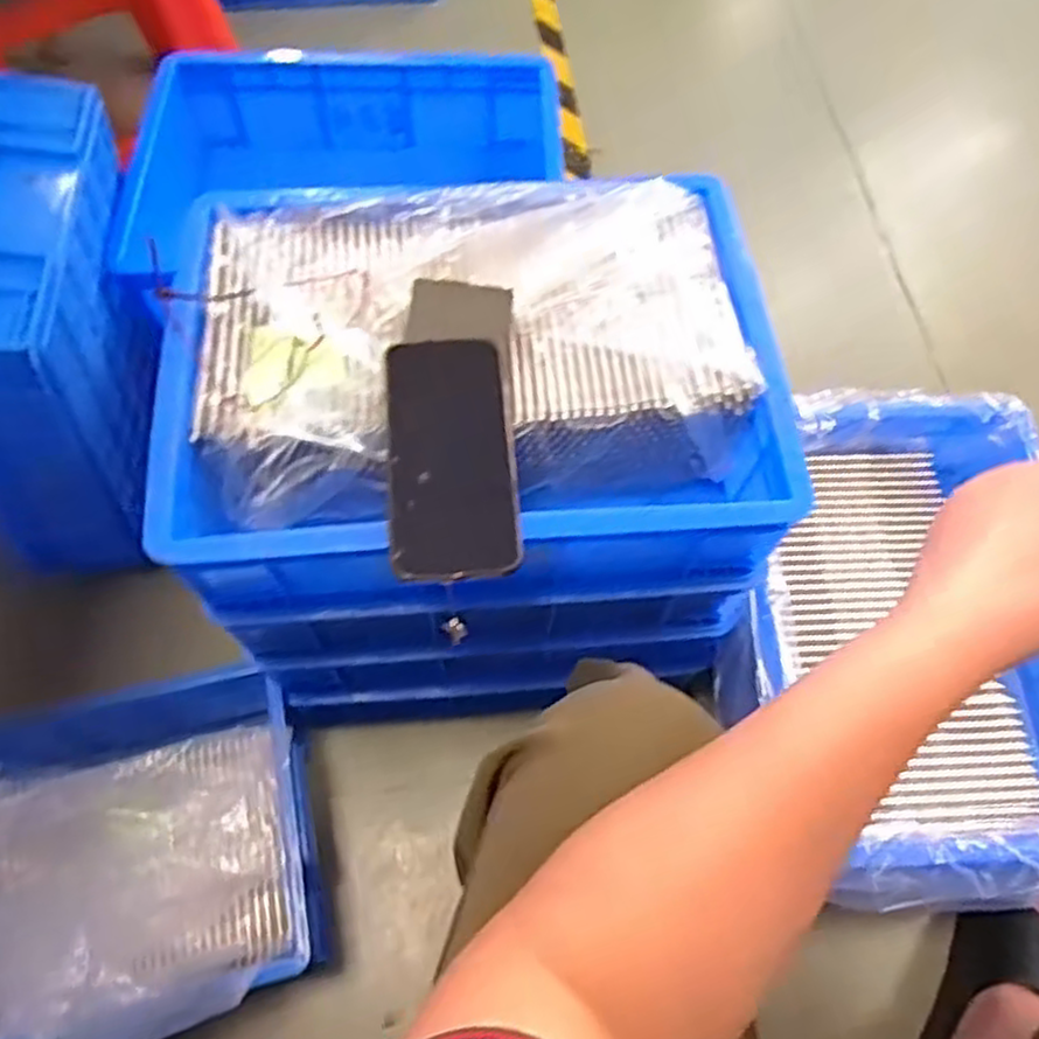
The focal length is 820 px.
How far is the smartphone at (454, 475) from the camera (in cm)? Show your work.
Edges: (440, 341), (455, 581)
Real size across the view: about 14.9 cm
Apparent size = sqrt((455 - 440)^2 + (581 - 341)^2) = 240 px
Distance = focal length * real size / apparent size = 820 * 14.9 / 240 = 50.9 cm
